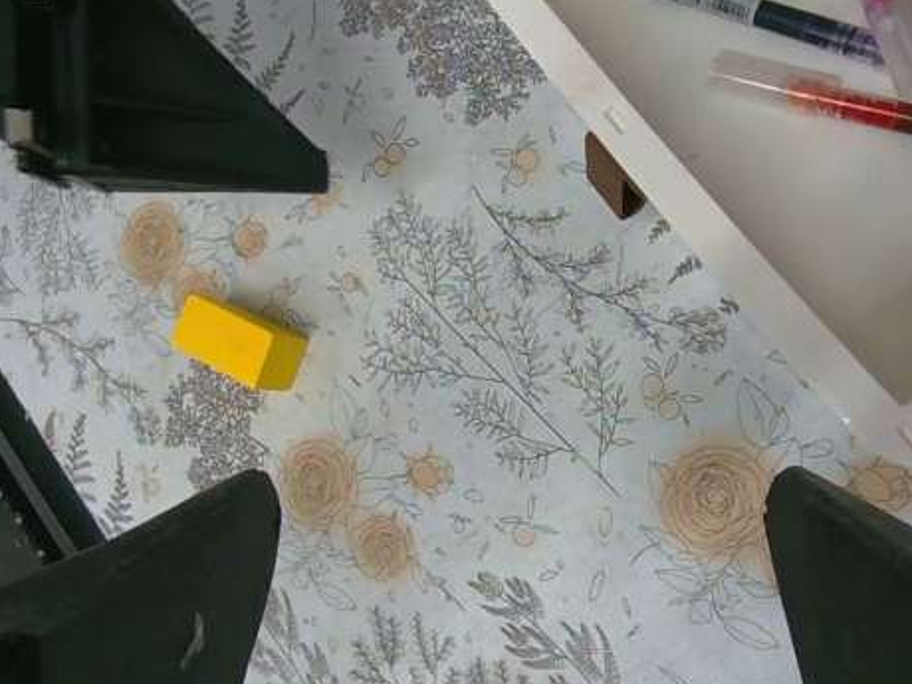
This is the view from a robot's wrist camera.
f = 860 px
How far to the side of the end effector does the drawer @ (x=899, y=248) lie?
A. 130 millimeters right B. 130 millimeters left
A. 130 millimeters right
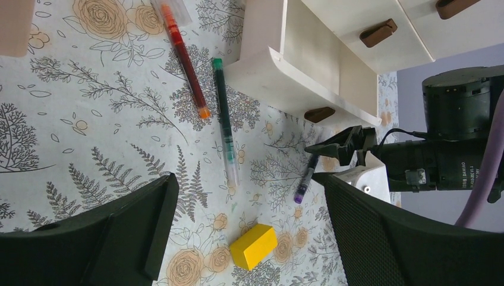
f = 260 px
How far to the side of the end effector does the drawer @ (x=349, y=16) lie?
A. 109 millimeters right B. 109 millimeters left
A. 109 millimeters right
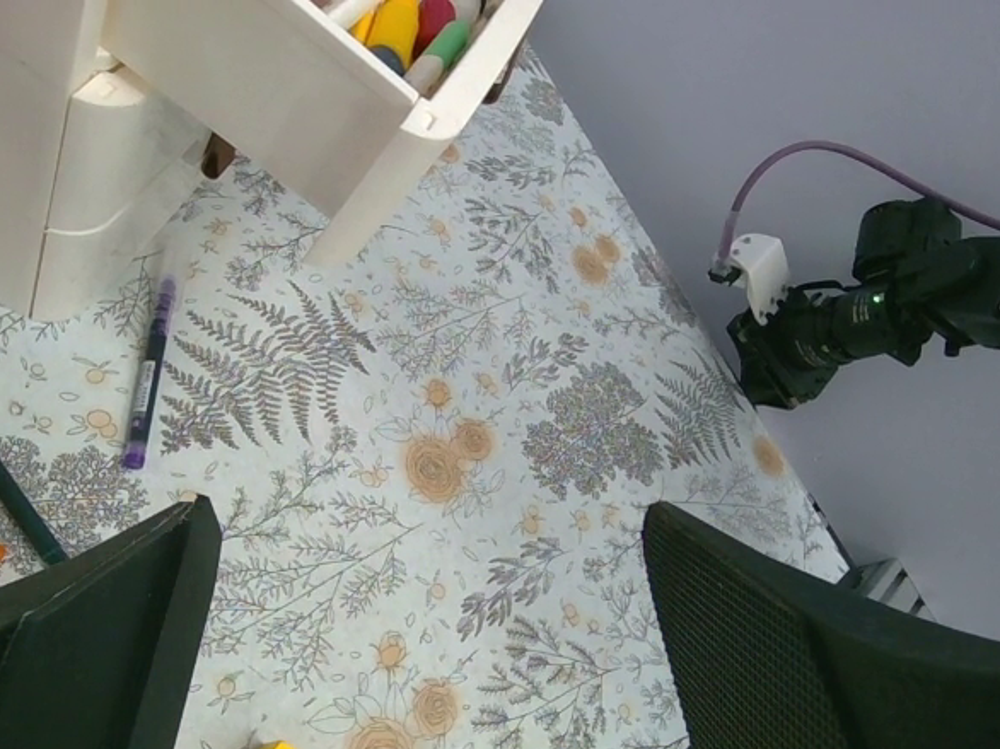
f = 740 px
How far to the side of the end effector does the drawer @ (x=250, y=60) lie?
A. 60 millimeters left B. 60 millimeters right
A. 60 millimeters left
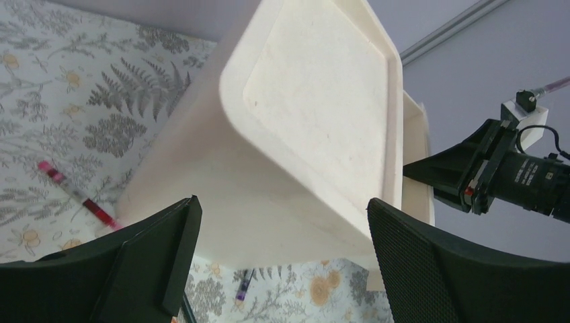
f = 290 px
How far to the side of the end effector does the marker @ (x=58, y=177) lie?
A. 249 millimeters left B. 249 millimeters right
A. 249 millimeters left
